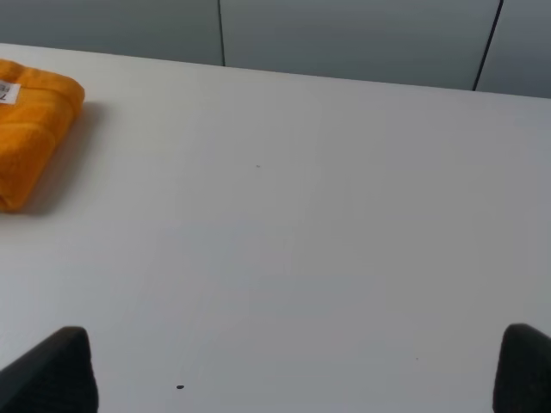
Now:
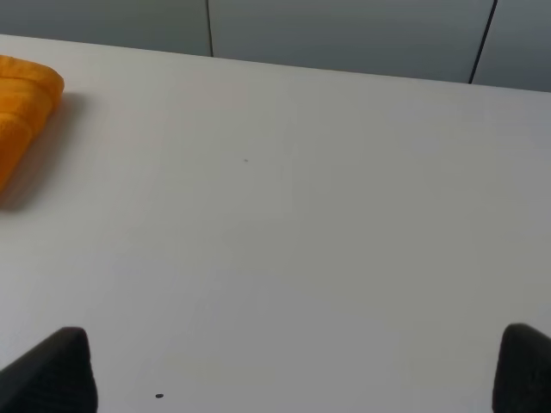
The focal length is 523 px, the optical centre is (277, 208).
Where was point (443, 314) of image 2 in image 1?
[446, 312]
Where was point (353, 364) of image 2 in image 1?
[359, 359]
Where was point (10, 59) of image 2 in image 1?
[35, 71]
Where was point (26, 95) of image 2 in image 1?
[50, 105]
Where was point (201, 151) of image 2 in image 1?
[215, 158]
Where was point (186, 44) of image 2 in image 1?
[199, 54]
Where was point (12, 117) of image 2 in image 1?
[37, 126]
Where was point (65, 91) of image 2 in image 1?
[86, 101]
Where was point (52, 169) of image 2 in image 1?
[75, 175]
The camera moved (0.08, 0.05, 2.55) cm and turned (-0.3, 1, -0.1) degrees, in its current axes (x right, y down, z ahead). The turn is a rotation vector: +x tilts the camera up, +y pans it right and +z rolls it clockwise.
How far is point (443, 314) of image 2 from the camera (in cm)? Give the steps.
In image 1: (446, 312)
Lens distortion: small
With the camera's turn undone = (446, 312) rotated by (0.3, -1, 0.1) degrees = (436, 309)
Shift in x = 436 − 443 = -7 px, too small to triangulate
Depth by eye ≈ 42.5 cm
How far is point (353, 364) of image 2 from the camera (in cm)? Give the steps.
In image 1: (359, 359)
Lens distortion: small
With the camera's turn undone = (359, 359) rotated by (0.3, -1, 0.1) degrees = (349, 356)
Shift in y = 356 − 364 = -8 px, too small to triangulate
Depth by eye ≈ 39.3 cm
